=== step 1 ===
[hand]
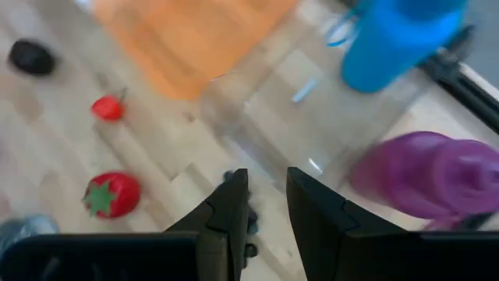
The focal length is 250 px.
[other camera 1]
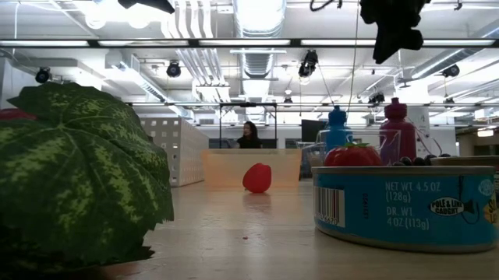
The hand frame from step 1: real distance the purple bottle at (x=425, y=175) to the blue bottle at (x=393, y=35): 12.2cm
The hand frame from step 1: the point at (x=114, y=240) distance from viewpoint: 3.5cm
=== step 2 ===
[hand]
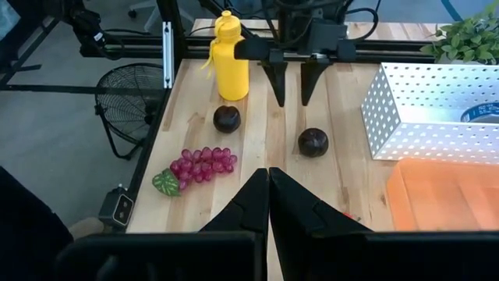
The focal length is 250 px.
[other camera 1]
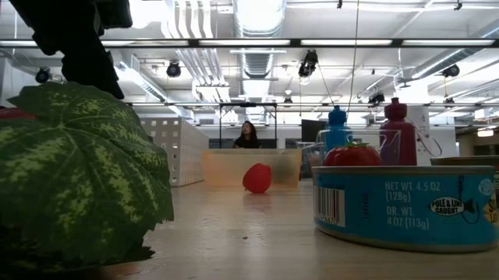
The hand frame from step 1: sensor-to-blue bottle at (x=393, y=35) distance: 21.5cm
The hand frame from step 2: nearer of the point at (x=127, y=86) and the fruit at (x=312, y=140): the fruit at (x=312, y=140)
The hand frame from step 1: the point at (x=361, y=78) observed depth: 30.8cm
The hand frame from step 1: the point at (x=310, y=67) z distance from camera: 36.2cm
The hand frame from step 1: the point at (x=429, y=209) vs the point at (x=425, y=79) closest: the point at (x=429, y=209)
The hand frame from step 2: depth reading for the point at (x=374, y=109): 49.6cm
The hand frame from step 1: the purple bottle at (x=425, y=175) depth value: 17.0cm
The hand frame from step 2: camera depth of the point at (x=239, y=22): 46.1cm
